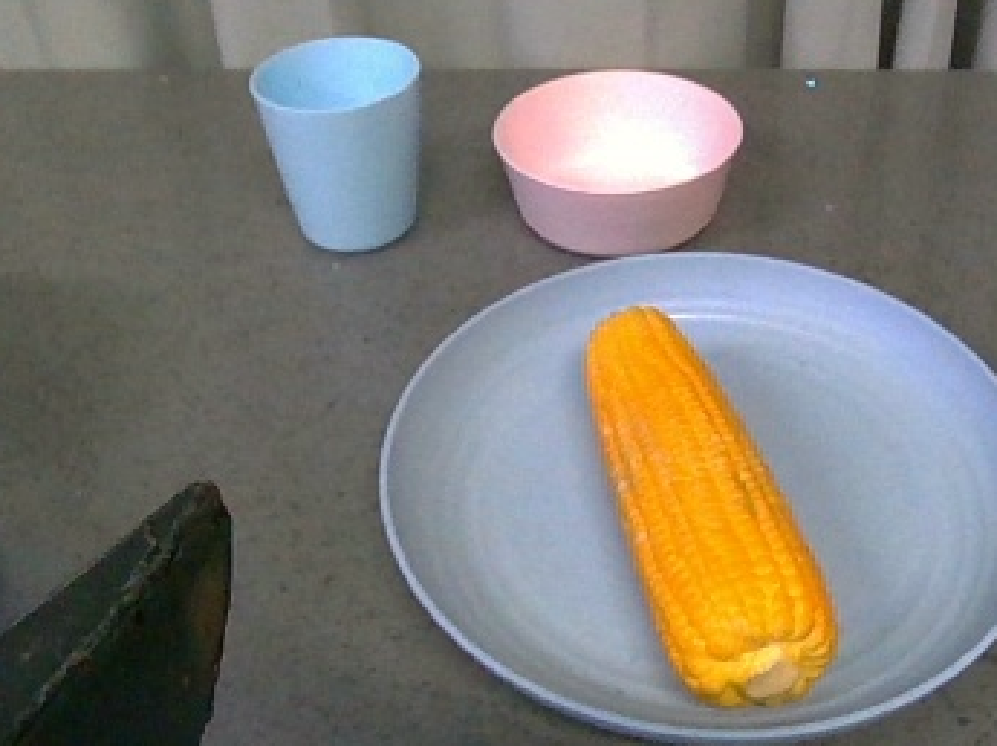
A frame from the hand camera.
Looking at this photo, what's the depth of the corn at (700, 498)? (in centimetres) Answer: 35.9 centimetres.
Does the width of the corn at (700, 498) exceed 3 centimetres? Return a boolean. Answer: True
